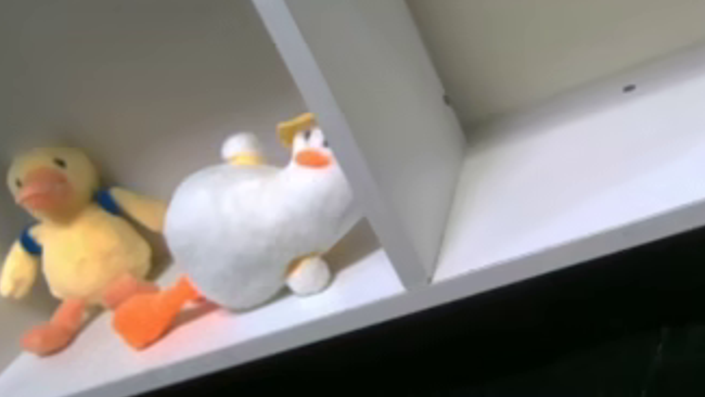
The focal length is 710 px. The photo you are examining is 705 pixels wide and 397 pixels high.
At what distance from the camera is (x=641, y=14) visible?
436 millimetres

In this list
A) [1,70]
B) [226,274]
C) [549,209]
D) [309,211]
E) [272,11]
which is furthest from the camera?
[1,70]

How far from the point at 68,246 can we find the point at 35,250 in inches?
1.18

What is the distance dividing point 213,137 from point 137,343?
149 mm

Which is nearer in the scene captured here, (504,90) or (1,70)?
(504,90)

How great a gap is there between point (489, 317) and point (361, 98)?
0.183 metres

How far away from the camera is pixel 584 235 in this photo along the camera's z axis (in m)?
0.296

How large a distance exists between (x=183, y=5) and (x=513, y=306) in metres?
0.277

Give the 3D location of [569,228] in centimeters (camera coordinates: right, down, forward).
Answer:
(9.8, 1.4, 30.8)

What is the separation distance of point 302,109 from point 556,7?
0.581ft

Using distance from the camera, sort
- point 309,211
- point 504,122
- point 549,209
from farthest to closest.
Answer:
1. point 504,122
2. point 309,211
3. point 549,209

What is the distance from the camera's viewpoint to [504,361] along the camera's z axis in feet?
1.303

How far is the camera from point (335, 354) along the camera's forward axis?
1.629ft

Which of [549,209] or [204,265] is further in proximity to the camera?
[204,265]

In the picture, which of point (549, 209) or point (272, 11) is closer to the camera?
point (272, 11)

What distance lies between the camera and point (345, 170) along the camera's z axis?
1.039ft

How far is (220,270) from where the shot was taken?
0.386 m

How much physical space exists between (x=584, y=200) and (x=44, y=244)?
0.354 m

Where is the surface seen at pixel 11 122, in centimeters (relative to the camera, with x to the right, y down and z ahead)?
(-22.6, -5.0, 53.2)

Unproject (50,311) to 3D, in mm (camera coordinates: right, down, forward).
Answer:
(-202, 78, 525)

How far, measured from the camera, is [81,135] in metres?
0.525

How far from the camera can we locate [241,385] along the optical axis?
52.6 centimetres

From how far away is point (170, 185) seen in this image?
527mm
